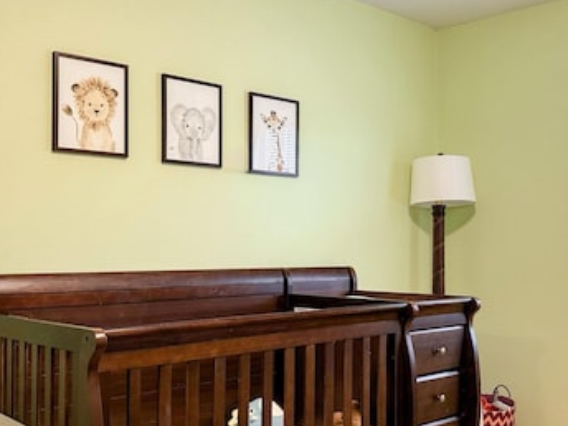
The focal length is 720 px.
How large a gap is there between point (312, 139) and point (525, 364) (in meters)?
1.67

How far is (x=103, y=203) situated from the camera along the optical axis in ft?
9.37

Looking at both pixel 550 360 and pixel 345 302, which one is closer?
pixel 345 302

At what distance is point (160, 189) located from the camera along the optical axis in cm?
302

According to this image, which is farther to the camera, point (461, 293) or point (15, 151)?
point (461, 293)

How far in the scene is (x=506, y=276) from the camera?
388cm

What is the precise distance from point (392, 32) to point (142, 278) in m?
2.10

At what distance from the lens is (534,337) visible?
12.2ft

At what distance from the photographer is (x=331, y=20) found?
3.73 metres

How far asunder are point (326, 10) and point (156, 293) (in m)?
1.74

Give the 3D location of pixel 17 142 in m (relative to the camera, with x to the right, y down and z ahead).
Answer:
(-0.92, -0.24, 2.67)

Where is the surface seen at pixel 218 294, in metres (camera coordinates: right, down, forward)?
(-0.26, 0.34, 3.01)

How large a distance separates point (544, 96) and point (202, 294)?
2111 millimetres

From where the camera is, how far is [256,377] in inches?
121

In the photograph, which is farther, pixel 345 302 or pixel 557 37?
pixel 557 37

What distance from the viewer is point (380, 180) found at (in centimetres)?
393

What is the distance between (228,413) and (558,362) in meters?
1.80

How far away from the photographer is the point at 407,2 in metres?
3.86

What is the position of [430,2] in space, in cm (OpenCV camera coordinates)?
(78, -111, 384)

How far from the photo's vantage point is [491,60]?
400 centimetres

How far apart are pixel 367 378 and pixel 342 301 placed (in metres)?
0.46
